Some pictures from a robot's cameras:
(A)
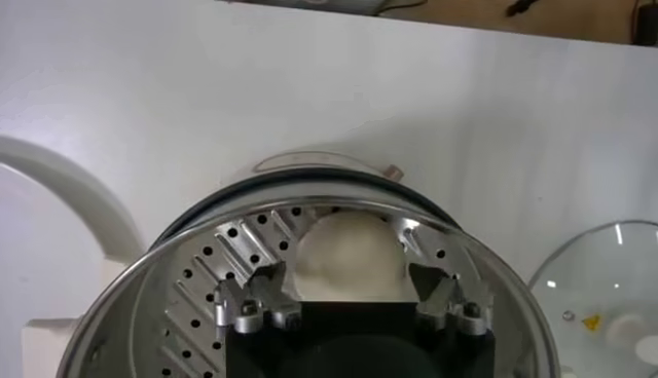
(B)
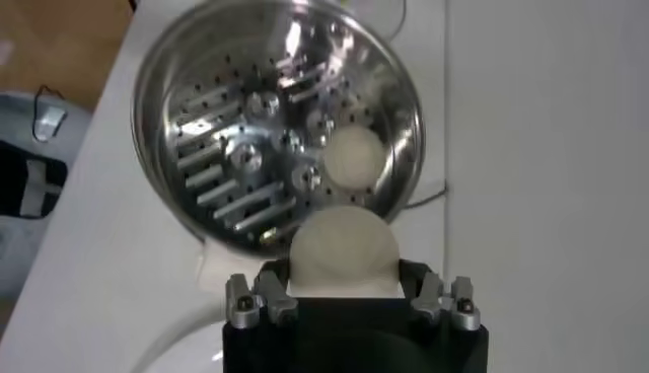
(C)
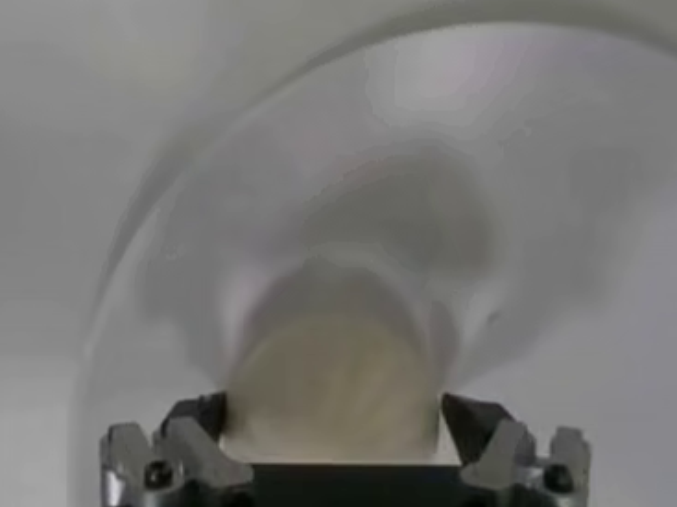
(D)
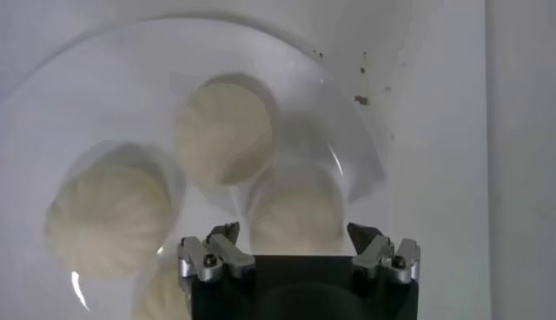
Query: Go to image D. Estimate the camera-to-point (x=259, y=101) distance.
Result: ~24.8 cm
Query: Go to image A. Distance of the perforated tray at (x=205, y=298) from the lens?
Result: ~25.1 cm
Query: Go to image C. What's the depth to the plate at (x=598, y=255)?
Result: ~24.5 cm
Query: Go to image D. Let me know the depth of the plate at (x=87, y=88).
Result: ~21.2 cm
